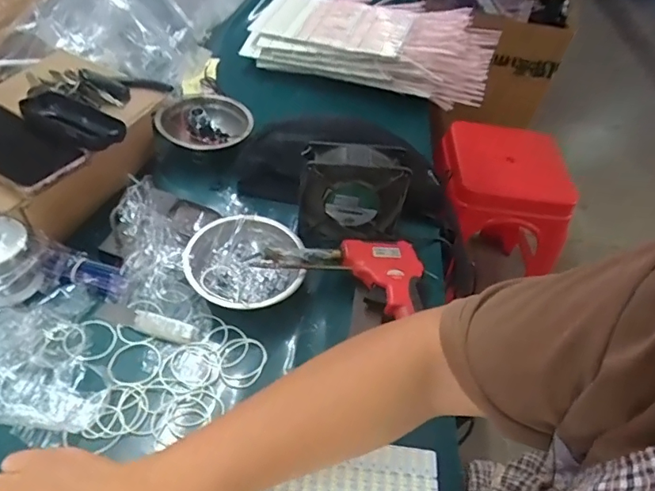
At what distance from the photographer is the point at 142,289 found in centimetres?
51.9

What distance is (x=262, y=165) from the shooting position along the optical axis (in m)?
0.65

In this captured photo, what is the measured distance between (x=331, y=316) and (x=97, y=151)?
30.3cm

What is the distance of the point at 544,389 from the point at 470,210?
909mm

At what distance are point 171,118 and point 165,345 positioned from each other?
34.3 cm

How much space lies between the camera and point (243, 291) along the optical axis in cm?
54.4

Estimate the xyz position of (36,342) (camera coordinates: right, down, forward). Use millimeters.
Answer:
(-275, 91, 476)

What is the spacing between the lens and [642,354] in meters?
0.24

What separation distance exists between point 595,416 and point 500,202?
919mm

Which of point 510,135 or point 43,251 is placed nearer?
point 43,251

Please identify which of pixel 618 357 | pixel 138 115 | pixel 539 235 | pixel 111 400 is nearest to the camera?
pixel 618 357

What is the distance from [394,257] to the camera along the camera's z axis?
1.841 feet

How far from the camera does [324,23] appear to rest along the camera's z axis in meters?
0.82

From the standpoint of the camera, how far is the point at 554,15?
174.5 cm

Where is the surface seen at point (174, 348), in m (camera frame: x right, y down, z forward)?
(-0.151, 0.102, 0.499)

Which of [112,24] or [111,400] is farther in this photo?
[112,24]

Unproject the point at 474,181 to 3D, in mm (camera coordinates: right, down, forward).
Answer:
(391, -170, 1351)

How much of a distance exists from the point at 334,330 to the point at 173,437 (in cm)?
18.8

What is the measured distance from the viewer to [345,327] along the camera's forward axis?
53.9 cm

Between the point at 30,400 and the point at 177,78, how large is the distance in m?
0.43

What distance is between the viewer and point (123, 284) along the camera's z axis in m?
0.52

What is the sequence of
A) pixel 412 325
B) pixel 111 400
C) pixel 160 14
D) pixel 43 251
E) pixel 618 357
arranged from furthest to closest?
pixel 160 14 → pixel 43 251 → pixel 111 400 → pixel 412 325 → pixel 618 357

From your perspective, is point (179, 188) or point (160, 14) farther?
point (160, 14)
